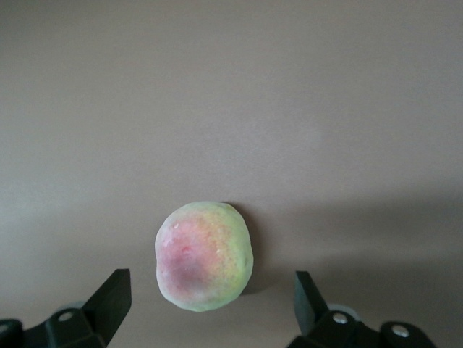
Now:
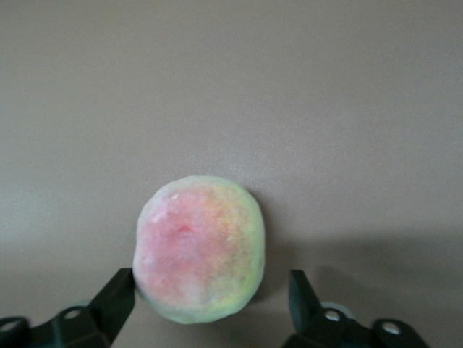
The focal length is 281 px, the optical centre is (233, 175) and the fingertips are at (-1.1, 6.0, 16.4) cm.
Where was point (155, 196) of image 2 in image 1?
[163, 225]
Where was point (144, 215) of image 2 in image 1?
[158, 241]
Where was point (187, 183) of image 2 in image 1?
[184, 214]
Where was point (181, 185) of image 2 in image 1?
[180, 215]
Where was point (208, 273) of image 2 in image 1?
[206, 277]
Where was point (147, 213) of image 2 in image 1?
[159, 239]
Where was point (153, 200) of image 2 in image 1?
[162, 229]
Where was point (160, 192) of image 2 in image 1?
[166, 222]
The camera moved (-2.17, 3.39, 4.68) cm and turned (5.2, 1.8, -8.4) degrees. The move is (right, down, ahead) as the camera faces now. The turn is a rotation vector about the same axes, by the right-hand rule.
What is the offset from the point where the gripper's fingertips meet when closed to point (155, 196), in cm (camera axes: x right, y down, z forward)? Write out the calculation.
Same point in image 1: (163, 225)
Lens distortion: small
Without the rotation = (163, 225) rotated by (-5.2, -1.8, 8.4) degrees = (143, 240)
Disparity in y = 240 - 196 = 44 px
Pixels from centre = 240 - 175 = 65 px
Depth = (focal length × move down - pixels from centre × move ahead) / disparity = (281 × 3.39 - 65 × 4.68) / 44 = (952.59 - 304.2) / 44 = 648.39 / 44 = 14.7 cm
Right of the camera = (x - centre x) × depth / focal length = (155 - 233) × 14.7 / 281 = -4.1 cm
Down from the camera = (y - centre y) × depth / focal length = (196 - 175) × 14.7 / 281 = 1.1 cm
From the fingertips = (right, down, depth) - fingertips = (-4.1, 1.1, 14.7) - (-1.1, 6.0, 16.4) = (-3.0, -4.9, -1.7) cm
Would the fingertips close on that exact spot? no
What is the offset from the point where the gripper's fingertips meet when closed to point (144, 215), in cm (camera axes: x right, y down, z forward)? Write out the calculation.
Same point in image 1: (158, 241)
Lens distortion: small
Without the rotation = (158, 241) rotated by (-5.2, -1.8, 8.4) degrees = (135, 256)
Disparity in y = 256 - 215 = 41 px
Pixels from centre = 256 - 175 = 81 px
Depth = (focal length × move down - pixels from centre × move ahead) / disparity = (281 × 3.39 - 81 × 4.68) / 41 = (952.59 - 379.08) / 41 = 573.51 / 41 = 14.0 cm
Right of the camera = (x - centre x) × depth / focal length = (144 - 233) × 14.0 / 281 = -4.4 cm
Down from the camera = (y - centre y) × depth / focal length = (215 - 175) × 14.0 / 281 = 2.0 cm
From the fingertips = (right, down, depth) - fingertips = (-4.4, 2.0, 14.0) - (-1.1, 6.0, 16.4) = (-3.3, -4.0, -2.4) cm
Would the fingertips close on that exact spot? no
